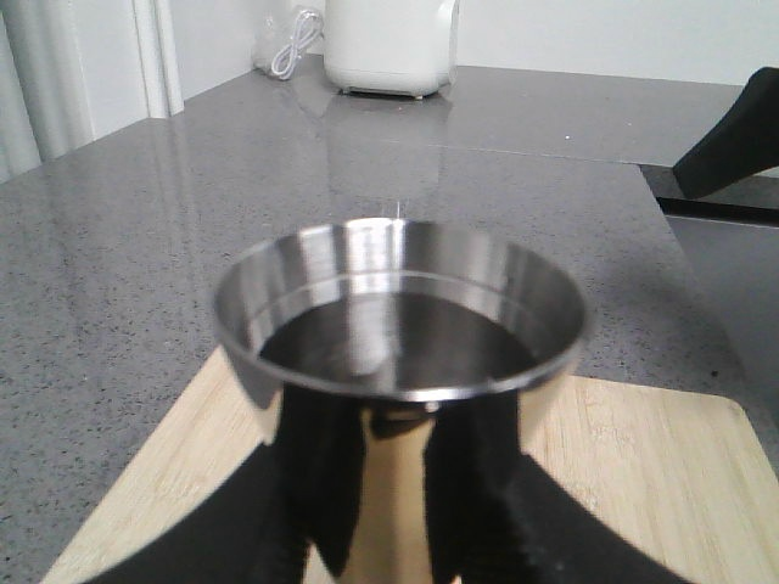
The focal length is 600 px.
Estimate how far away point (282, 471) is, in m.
0.080
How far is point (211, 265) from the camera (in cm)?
44.9
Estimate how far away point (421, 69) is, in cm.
92.6
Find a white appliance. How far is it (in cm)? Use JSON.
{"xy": [385, 45], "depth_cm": 91.5}
